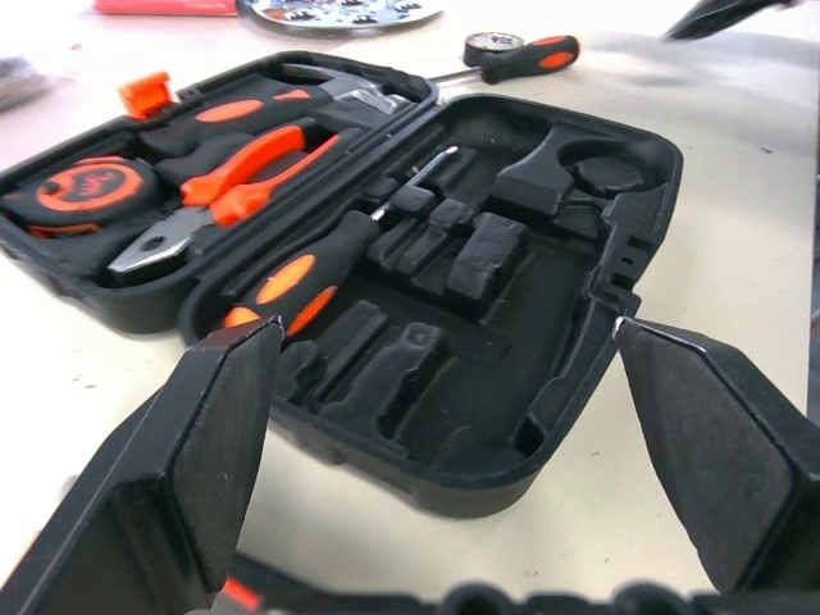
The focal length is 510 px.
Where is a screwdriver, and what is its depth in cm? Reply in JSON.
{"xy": [303, 285], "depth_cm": 19.3}
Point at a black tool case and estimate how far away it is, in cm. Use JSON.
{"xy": [451, 364], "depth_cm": 19.4}
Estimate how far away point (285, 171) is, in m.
0.25
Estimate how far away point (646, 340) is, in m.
0.09
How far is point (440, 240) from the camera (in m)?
0.23
